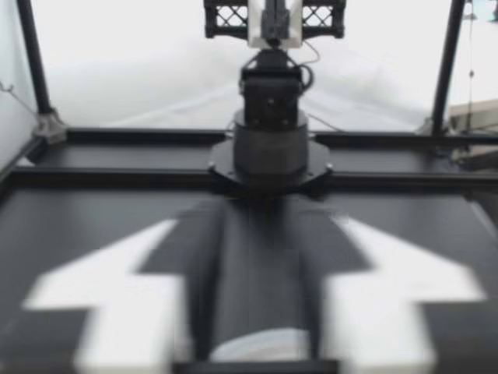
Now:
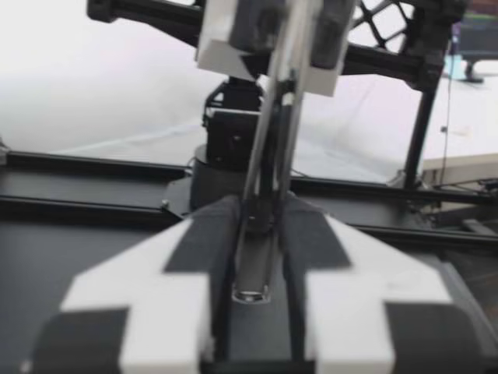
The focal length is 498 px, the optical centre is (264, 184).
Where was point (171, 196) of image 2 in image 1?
[216, 158]
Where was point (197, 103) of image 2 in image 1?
[233, 70]
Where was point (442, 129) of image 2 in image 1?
[470, 74]
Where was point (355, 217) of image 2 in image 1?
[385, 166]
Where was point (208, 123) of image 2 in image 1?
[244, 89]
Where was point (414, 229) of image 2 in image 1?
[441, 173]
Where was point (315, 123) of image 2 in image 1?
[344, 78]
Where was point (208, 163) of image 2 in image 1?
[246, 125]
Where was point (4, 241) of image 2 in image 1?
[78, 206]
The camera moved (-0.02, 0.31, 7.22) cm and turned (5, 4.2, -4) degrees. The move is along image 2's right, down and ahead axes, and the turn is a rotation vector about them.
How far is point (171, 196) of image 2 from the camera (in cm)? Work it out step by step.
In image 1: (216, 158)
Lens distortion: small
With the camera's turn undone = (216, 158) rotated by (-5, -4.2, 4) degrees = (179, 197)
Shift in x = 179 − 171 = 8 px, too small to triangulate
Depth by eye ≈ 71.6 cm
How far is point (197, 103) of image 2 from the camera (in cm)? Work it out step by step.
In image 1: (233, 70)
Lens distortion: small
With the camera's turn undone = (233, 70) rotated by (-5, -4.2, 4) degrees = (203, 111)
Shift in y = 111 − 103 = 8 px, too small to triangulate
Depth by eye ≈ 105.3 cm
